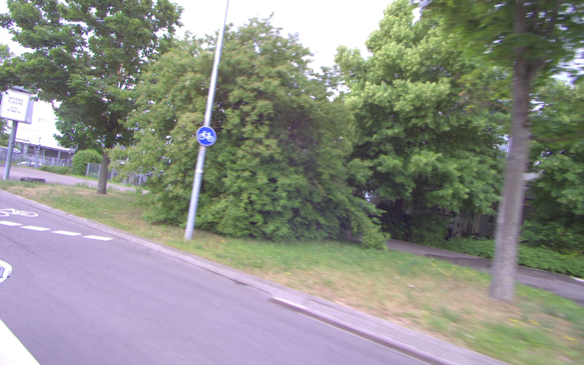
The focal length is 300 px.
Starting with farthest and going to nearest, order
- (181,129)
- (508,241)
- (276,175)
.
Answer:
(181,129) > (276,175) > (508,241)

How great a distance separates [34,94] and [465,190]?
17.2 meters

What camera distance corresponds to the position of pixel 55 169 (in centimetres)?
3296

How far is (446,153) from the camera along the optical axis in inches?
484

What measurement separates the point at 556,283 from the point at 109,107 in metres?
14.6

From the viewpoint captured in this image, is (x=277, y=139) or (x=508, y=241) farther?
(x=277, y=139)

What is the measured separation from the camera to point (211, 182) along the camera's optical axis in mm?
7130

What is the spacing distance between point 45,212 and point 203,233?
4781 millimetres

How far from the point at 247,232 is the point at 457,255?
830 centimetres

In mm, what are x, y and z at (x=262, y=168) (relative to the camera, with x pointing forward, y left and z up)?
(7318, 755, 522)

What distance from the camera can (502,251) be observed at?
5.13m

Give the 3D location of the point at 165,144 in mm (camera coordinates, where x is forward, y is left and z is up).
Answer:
(8462, 3590, 1256)

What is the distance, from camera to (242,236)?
760 cm

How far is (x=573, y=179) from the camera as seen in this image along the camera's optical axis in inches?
432

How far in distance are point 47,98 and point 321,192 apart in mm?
10049

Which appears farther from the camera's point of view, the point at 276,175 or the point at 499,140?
the point at 499,140

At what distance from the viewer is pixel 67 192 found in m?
11.8

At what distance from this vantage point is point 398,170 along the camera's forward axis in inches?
439

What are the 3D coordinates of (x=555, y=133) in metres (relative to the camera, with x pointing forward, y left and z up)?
(5.25, -4.59, 0.97)

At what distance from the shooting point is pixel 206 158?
740cm

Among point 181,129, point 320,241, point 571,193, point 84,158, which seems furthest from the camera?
point 84,158

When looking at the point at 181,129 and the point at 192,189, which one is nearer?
the point at 181,129

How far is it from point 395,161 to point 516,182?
5.74m
